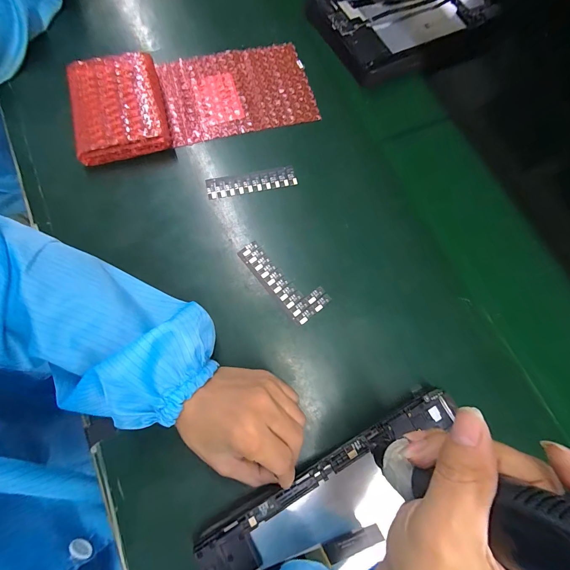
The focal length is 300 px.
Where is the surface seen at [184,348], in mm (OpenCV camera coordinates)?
(-79, 50, 234)

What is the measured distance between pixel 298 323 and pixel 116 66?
355 mm

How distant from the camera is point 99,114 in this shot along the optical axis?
323 mm

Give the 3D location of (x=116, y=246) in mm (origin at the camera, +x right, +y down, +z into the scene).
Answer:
(-173, -40, 308)

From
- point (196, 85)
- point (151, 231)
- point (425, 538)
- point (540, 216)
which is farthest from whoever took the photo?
point (540, 216)

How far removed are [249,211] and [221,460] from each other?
0.235m

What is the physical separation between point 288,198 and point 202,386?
8.50 inches

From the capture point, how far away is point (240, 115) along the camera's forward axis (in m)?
0.353

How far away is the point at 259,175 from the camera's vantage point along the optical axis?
335mm

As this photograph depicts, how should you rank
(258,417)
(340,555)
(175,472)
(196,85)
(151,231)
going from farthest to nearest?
(196,85) → (151,231) → (175,472) → (340,555) → (258,417)

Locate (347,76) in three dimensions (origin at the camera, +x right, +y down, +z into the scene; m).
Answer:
(0.078, -0.257, 0.369)

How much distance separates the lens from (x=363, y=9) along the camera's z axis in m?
0.401

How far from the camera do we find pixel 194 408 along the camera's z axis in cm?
22.7

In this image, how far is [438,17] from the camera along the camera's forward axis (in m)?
0.412

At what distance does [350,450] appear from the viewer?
255mm

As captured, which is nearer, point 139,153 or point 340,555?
point 340,555

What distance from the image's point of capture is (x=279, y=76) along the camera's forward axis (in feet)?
1.226

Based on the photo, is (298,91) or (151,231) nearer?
(151,231)

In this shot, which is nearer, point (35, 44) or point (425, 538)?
point (425, 538)

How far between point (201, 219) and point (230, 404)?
0.639 feet

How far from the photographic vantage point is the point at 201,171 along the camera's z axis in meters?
0.334

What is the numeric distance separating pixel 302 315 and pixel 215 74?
316 millimetres

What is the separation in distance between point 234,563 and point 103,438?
0.149m
